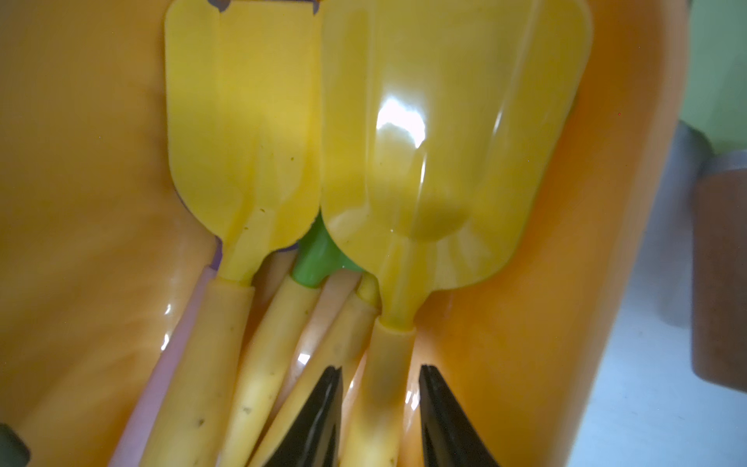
Q1. Which gripper side, right or left, should face away from the wooden handle seen at (188,432) for a sideways push, as the camera sees it?
A1. Right.

Q2. When packing items in order from the camera's right side to its left side, would the gripper be packed before the wooden handle seen at (188,432)?
A2. Yes.

